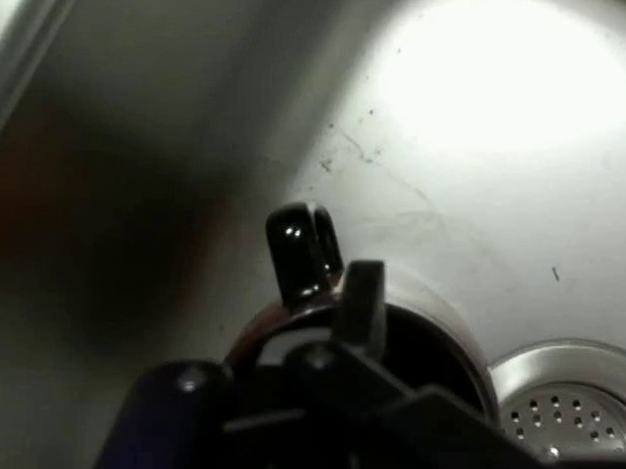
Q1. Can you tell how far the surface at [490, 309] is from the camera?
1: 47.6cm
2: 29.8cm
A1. 2

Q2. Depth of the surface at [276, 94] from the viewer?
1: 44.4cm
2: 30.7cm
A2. 2

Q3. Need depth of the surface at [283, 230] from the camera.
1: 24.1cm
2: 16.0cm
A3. 1

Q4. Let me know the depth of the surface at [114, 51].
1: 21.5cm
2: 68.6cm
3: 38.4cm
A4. 1

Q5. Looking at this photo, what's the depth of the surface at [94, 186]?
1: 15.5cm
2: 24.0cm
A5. 2

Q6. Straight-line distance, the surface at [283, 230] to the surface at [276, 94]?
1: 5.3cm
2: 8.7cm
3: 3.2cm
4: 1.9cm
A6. 2

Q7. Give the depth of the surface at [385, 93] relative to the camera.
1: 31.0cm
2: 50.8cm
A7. 1

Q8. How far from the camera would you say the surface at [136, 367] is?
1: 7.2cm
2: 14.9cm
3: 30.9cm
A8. 3

